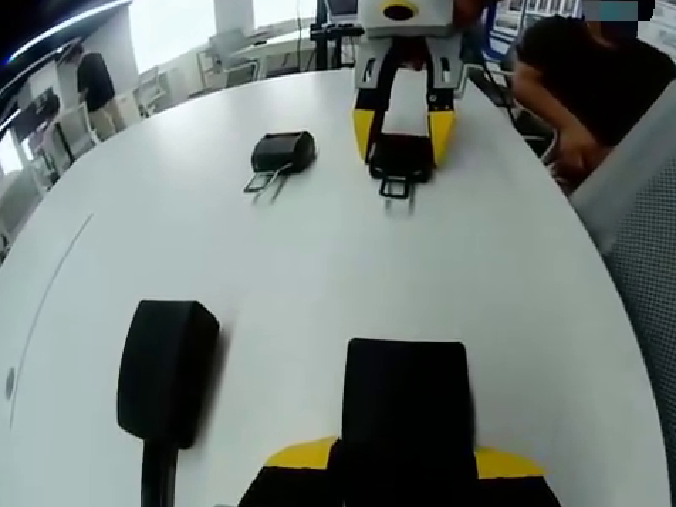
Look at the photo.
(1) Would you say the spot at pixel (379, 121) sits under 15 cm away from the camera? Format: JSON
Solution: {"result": false}
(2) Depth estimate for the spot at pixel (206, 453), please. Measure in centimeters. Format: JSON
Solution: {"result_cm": 11.4}
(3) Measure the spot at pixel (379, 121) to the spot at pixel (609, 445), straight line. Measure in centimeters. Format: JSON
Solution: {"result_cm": 29.5}
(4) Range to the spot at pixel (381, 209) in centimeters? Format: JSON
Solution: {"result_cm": 21.3}
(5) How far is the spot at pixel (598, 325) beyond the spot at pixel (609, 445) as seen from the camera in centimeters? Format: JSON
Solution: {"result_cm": 4.7}
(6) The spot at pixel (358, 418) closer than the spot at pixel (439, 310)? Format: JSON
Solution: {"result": true}
